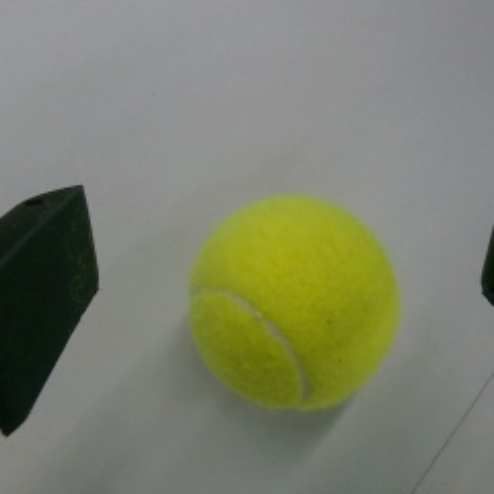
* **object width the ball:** 6.1 centimetres.
